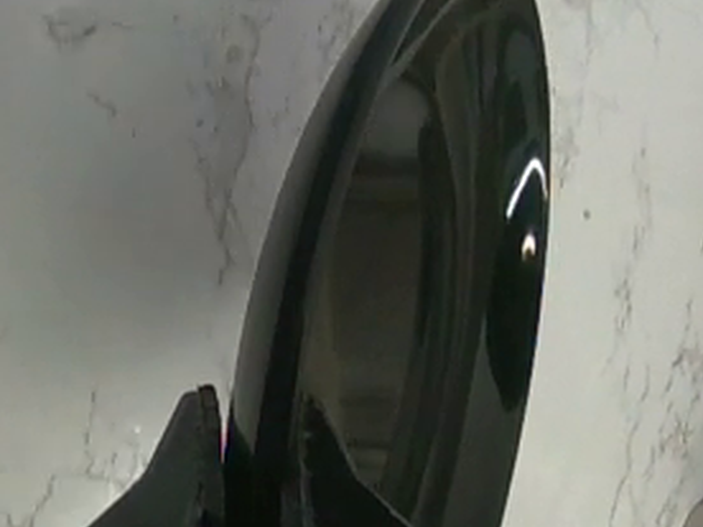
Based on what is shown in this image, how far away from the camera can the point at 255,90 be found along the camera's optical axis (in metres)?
0.24

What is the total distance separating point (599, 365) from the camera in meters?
0.37

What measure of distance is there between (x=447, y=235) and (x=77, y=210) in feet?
0.26

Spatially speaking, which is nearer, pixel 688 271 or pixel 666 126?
pixel 666 126

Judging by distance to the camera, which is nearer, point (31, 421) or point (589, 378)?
point (31, 421)

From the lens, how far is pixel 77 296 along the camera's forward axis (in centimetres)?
22.2

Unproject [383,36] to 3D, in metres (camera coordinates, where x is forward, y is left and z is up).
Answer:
(0.135, -0.004, 0.030)

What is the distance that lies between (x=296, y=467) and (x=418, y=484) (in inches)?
4.45

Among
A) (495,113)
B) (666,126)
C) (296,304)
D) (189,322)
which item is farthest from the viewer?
(666,126)

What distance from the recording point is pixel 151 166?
22.7 centimetres

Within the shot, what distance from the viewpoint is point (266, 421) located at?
0.11 m

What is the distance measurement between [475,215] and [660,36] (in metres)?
0.17

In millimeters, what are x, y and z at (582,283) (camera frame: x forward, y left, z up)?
(350, -78, -7)

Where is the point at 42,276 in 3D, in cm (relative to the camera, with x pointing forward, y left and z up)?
(21.5, 6.8, -0.3)

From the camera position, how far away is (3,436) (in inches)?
8.55

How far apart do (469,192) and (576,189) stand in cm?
13.1

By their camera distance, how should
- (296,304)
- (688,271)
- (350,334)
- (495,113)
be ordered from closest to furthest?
(296,304) < (350,334) < (495,113) < (688,271)

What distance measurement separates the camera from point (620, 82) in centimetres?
33.8

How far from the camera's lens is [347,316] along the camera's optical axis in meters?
0.18

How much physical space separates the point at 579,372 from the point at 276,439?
268 millimetres

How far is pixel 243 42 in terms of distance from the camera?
23.6 cm

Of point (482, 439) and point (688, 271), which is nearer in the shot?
point (482, 439)

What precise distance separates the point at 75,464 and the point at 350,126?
140 millimetres
